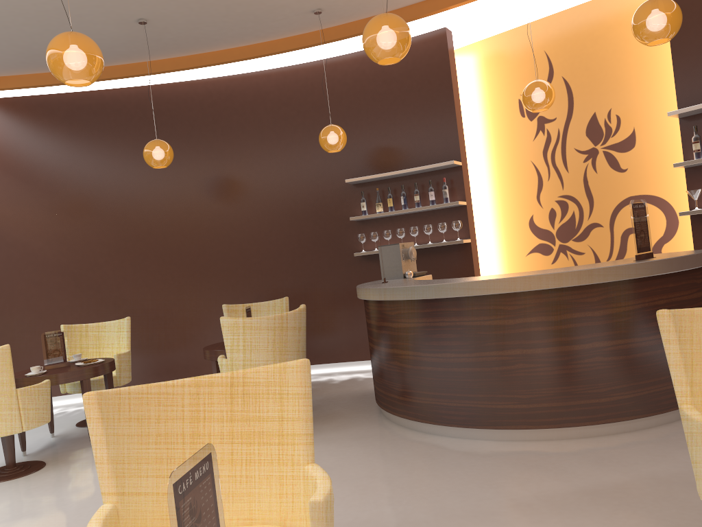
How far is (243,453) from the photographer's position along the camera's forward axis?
214 cm

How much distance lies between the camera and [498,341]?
405 cm

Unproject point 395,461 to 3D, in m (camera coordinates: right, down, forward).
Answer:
(0.29, 1.29, 3.95)

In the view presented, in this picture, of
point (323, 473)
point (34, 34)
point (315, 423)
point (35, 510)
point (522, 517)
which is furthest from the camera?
point (34, 34)

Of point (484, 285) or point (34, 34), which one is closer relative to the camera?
point (484, 285)

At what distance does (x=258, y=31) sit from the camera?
6827 millimetres

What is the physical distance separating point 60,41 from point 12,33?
3.57 meters

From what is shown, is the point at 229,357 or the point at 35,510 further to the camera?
the point at 229,357

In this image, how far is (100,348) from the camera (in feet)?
21.5

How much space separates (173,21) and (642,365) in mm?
5422

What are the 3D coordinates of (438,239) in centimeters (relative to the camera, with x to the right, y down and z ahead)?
(101, -27, 700)

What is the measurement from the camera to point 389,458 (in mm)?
4033

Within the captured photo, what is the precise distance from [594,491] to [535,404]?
0.89 m

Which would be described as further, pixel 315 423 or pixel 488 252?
pixel 488 252

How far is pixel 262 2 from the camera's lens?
240 inches

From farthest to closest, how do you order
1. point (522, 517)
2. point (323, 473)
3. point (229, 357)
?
point (229, 357) → point (522, 517) → point (323, 473)

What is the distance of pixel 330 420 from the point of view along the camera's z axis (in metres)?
5.16

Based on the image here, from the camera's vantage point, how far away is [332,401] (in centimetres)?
586

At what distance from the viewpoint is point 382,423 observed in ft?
16.0

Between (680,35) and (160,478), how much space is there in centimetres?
555

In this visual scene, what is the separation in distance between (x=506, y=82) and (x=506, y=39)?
490 mm

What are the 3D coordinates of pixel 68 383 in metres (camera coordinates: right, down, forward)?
(-2.79, 1.19, 6.01)

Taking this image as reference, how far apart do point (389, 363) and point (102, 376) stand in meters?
3.17
